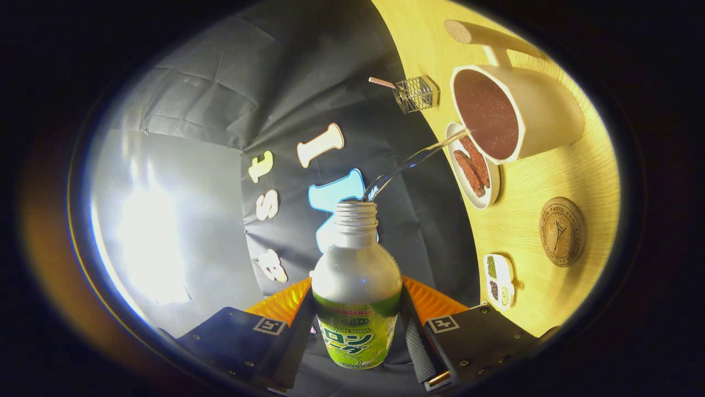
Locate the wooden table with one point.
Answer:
[529,215]

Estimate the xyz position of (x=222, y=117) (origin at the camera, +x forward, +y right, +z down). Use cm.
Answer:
(80.2, -90.5, -67.5)

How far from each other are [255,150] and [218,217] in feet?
2.093

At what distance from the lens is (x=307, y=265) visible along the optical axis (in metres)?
0.818

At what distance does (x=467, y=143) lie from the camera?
0.305 meters

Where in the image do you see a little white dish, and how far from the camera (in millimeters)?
(500, 280), 256 millimeters

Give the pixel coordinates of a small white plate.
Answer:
(481,202)

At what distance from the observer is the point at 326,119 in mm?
857

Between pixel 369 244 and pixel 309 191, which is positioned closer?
pixel 369 244

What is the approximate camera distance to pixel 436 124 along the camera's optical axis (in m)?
0.516

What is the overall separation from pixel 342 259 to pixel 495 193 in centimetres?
27.9

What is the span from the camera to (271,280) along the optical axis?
3.161 ft

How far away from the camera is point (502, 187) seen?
0.235m

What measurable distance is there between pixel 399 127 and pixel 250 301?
1.666 m

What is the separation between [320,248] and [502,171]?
74.7 cm

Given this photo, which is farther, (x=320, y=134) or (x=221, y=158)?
(x=221, y=158)

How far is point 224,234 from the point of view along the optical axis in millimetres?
1047

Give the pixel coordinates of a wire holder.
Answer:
(416, 94)

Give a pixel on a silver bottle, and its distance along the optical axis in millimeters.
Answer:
[356, 275], 100 millimeters

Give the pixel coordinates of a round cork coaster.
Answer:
(562, 231)

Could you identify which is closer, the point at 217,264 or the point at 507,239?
the point at 507,239

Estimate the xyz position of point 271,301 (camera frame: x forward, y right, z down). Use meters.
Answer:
(0.093, -0.056, 0.073)

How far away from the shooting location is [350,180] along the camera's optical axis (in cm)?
74.6
